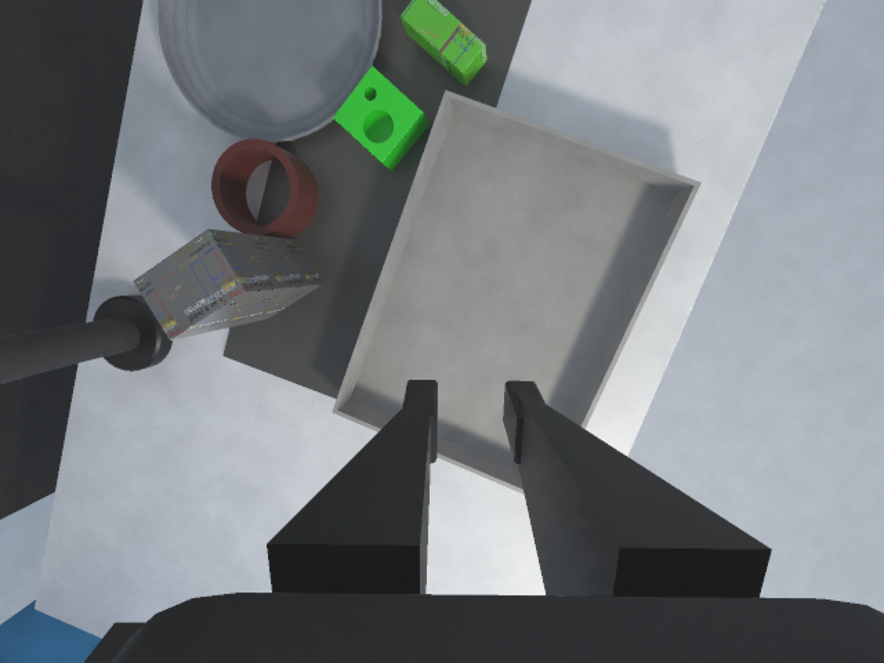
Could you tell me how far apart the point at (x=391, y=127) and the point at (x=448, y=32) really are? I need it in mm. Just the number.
99

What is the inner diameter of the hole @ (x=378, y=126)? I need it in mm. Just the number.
31

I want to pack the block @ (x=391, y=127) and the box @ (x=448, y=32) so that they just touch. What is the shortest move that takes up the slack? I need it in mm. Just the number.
50

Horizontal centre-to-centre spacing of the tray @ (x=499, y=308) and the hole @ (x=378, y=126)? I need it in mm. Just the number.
211

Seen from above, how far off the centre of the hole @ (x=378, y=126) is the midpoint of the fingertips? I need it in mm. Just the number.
209

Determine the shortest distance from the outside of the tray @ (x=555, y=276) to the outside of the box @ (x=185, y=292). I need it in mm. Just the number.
69

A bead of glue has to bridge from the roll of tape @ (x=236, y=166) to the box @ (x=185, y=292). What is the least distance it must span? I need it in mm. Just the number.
7

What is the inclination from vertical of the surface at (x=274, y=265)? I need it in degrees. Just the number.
0

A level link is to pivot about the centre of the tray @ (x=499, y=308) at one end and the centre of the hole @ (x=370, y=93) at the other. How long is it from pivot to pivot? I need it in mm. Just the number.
240

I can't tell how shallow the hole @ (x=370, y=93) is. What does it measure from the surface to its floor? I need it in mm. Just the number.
19

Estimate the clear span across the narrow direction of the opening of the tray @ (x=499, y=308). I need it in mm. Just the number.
235

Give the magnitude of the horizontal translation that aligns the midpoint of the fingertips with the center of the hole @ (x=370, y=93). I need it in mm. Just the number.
239

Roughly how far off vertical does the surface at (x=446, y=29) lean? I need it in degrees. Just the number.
90

